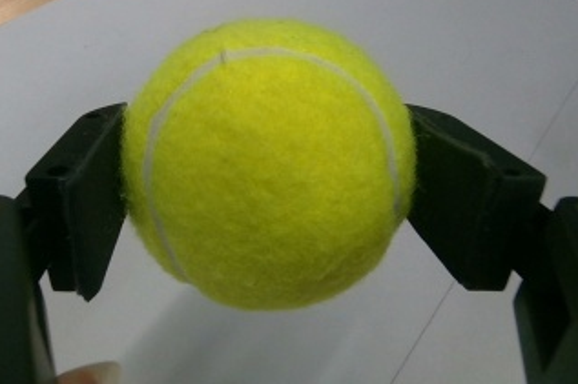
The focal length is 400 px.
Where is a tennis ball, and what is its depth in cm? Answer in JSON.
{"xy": [265, 161], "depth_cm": 7.8}
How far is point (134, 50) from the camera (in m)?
0.258
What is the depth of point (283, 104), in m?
0.079
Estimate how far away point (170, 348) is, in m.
0.172
